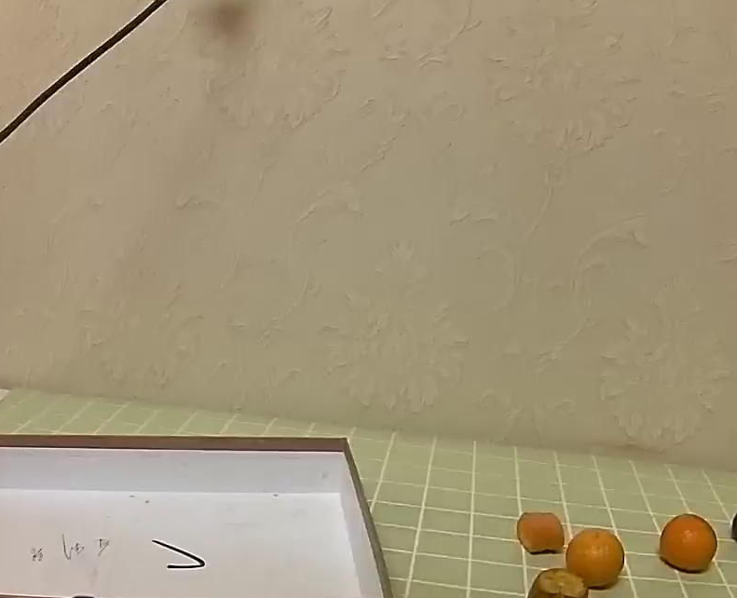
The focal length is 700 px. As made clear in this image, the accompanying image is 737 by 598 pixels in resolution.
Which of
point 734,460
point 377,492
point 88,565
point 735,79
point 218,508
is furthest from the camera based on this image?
point 734,460

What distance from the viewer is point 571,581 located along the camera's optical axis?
37.9 cm

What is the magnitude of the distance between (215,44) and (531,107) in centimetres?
30.2

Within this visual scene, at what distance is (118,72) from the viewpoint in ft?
2.148

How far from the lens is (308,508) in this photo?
19.30 inches

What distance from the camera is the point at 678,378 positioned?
2.072ft

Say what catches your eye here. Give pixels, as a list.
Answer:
- black cable (71, 74)

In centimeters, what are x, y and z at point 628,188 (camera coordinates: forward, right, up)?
(61.1, 23.9, 11.0)

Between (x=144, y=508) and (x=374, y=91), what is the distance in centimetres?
41.4

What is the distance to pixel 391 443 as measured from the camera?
0.621 meters

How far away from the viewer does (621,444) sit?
2.130 feet

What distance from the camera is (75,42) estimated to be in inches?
25.76

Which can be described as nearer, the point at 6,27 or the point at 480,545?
the point at 480,545

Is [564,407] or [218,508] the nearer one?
[218,508]

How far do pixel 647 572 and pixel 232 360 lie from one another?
0.440 meters

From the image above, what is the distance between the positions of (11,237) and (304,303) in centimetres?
34.2

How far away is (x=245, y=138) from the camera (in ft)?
2.138

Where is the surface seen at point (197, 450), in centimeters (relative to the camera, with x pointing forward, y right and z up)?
(49.8, -12.8, -11.0)
